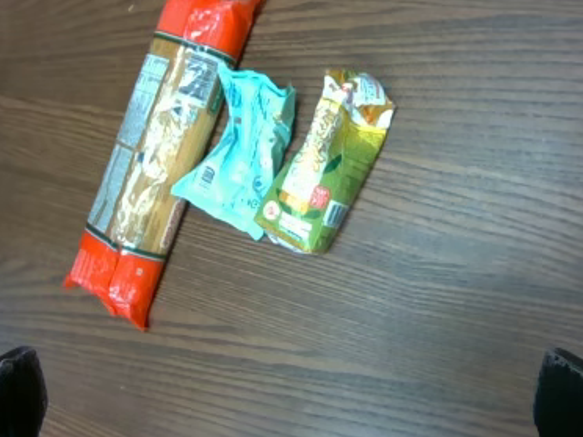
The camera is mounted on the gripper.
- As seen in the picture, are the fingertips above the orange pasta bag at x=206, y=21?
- No.
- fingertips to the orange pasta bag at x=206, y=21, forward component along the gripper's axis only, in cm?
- It's 37.6 cm.
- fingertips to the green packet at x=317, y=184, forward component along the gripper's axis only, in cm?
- It's 26.3 cm.
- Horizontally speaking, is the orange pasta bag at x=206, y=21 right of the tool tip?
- No
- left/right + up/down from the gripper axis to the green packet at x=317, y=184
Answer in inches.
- Shift 0.8 in to the right and 3.0 in down.
